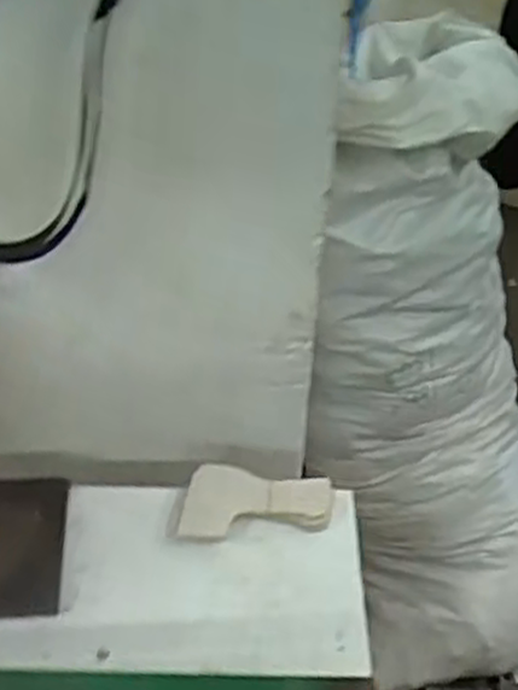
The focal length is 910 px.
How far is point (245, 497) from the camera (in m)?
0.932
